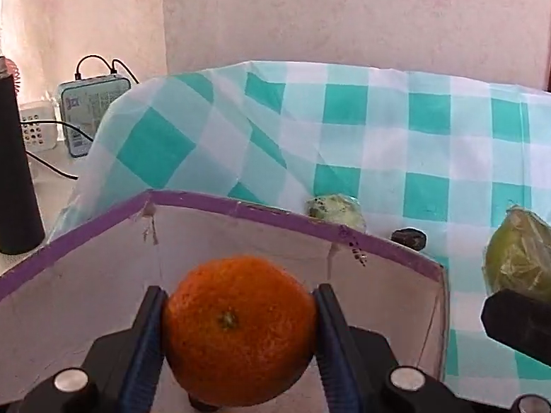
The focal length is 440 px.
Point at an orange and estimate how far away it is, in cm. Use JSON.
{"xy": [237, 320], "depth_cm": 9.6}
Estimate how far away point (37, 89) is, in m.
1.010
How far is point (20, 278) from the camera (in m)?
0.265
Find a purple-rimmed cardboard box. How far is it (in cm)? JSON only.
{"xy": [32, 324], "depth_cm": 27.5}
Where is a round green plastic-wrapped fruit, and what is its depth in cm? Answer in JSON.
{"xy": [528, 257], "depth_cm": 13.0}
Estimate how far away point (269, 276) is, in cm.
10.5
